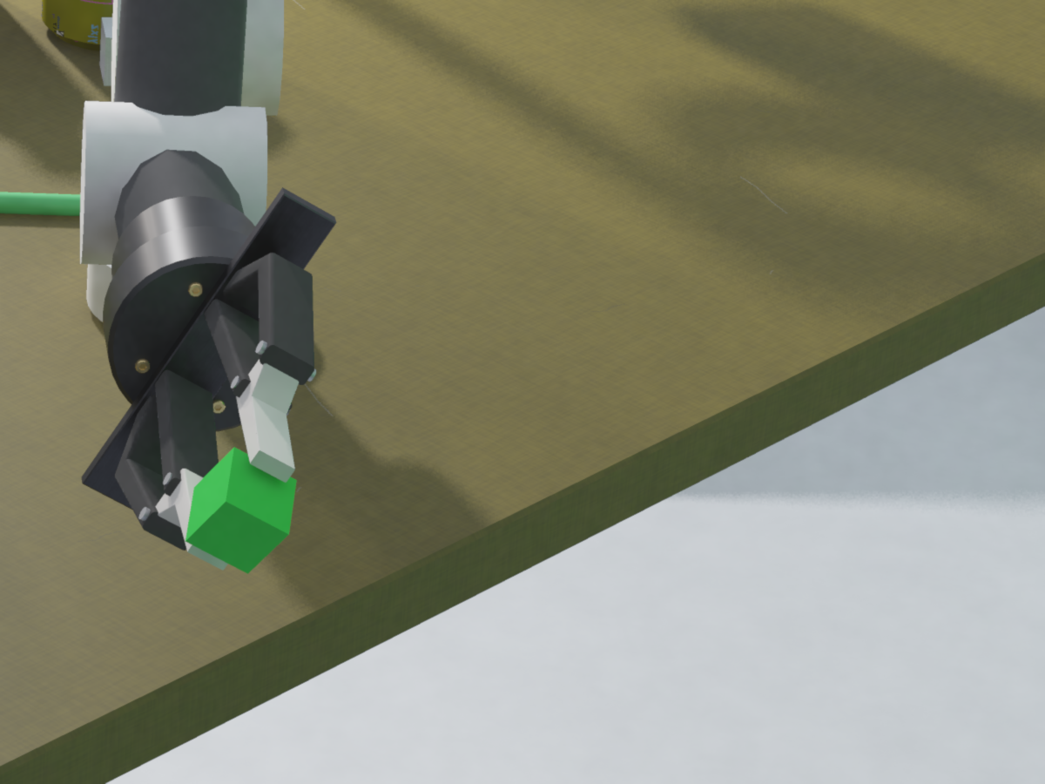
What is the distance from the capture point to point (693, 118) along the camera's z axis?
197.7cm

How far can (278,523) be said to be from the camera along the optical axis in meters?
1.316

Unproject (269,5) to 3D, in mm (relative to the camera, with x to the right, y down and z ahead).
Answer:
(-102, -156, 1669)

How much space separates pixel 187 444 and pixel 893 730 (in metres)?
1.779

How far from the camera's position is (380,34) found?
2.036 meters

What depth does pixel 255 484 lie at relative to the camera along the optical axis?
1.320 metres

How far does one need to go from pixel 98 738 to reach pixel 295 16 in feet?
2.177

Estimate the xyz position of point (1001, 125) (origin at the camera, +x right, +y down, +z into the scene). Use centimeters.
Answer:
(23.2, -12.9, 200.0)

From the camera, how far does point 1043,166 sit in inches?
77.18

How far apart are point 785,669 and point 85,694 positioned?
1.742 m

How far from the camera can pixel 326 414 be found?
1678 mm

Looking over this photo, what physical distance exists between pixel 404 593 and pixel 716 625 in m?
1.664

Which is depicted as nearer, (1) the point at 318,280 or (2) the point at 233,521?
(2) the point at 233,521

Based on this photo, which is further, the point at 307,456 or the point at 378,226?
the point at 378,226

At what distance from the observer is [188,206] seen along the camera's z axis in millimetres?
1469

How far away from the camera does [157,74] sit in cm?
154.2

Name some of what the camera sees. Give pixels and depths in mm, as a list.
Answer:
- block [239,512]: 1310 mm

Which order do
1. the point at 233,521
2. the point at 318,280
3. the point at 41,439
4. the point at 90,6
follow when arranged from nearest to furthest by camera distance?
1. the point at 233,521
2. the point at 41,439
3. the point at 318,280
4. the point at 90,6
